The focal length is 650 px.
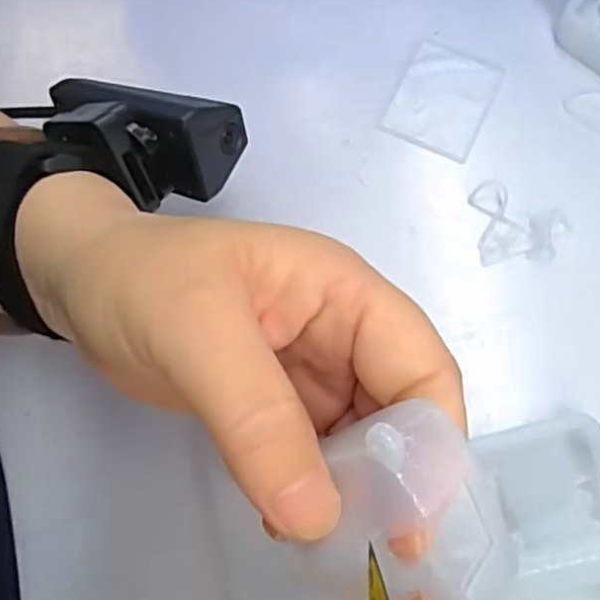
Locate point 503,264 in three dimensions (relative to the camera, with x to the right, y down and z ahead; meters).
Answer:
(0.088, -0.016, 0.268)

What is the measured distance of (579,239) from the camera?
266 millimetres

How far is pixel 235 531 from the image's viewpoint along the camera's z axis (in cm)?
27.5

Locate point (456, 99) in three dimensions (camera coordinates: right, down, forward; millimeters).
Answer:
(73, -93, 287)

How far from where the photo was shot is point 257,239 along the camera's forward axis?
0.514 ft

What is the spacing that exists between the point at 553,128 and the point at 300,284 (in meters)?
0.18

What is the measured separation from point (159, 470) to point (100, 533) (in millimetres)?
32

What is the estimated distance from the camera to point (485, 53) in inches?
11.37

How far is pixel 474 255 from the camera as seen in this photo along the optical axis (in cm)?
27.1

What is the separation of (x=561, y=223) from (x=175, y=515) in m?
0.20

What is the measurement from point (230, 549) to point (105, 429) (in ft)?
0.23

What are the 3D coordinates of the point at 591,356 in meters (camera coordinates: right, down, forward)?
(0.120, 0.022, 0.256)

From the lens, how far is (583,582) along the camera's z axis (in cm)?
21.2

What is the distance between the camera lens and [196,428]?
0.28 meters

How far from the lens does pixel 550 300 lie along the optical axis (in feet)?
0.86

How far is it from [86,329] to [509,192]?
0.617ft

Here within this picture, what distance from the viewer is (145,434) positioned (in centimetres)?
28.1

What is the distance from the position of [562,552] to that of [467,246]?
0.404 ft
